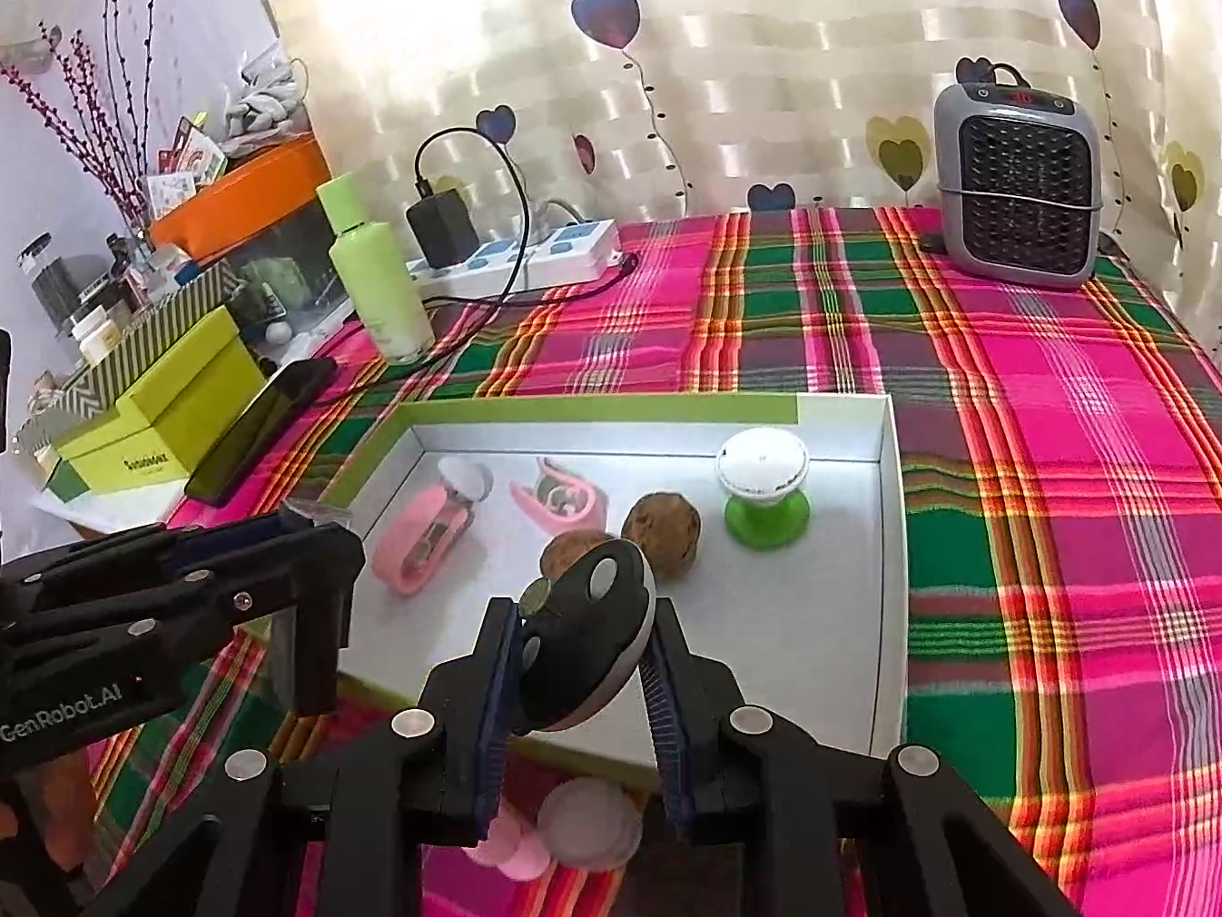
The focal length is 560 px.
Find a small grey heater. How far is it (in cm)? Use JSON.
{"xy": [998, 221], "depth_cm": 24.5}
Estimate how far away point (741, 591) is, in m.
0.19
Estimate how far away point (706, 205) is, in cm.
48.1
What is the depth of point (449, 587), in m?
0.23
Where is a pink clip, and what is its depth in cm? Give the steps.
Position in the image: (565, 503)
Endpoints: (544, 529), (576, 475)
Size in the image = sqrt((576 - 544)^2 + (529 - 475)^2) = 63 px
Physical size ≈ 2.7 cm
Distance from the camera = focal length * physical size / size in the image = 560 * 2.7 / 63 = 24.0 cm
